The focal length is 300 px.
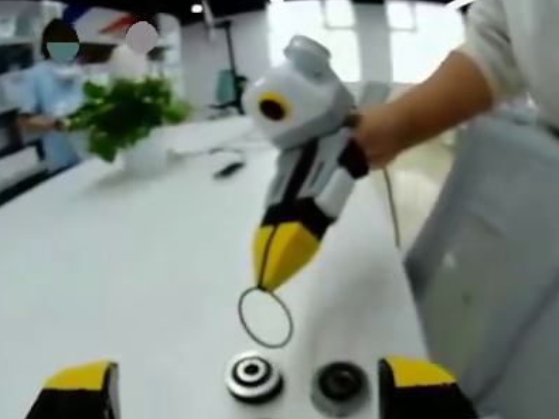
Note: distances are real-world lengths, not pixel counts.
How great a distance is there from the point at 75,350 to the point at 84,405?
231 mm

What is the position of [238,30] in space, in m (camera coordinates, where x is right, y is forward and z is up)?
(-0.633, 4.623, 3.166)

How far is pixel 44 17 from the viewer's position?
5.243 feet

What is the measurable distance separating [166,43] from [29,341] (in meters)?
4.591

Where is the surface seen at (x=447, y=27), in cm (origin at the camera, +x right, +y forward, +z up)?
(306.2, 400.5, 318.9)

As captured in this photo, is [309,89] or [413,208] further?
[413,208]

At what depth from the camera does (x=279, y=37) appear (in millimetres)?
4584

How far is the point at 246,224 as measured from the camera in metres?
0.460

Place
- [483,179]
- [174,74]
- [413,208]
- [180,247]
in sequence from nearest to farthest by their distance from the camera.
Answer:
[483,179], [180,247], [413,208], [174,74]

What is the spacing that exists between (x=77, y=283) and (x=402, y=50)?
17.893 ft

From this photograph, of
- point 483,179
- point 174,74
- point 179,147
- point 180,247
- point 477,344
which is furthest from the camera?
point 174,74

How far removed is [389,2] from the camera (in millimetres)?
4060

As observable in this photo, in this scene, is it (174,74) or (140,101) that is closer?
(140,101)

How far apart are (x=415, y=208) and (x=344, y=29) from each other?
3.756 meters

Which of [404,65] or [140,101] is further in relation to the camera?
[404,65]

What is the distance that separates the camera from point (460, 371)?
0.640ft

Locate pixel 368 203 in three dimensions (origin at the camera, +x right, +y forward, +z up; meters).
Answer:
(0.151, 0.496, 0.012)

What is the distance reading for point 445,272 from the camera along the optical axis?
28.5cm

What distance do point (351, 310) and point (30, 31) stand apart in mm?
2861

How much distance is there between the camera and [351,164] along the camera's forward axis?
0.720 feet

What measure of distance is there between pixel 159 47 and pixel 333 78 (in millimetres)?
4465

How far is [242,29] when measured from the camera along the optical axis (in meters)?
4.606

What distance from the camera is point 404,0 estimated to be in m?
4.006
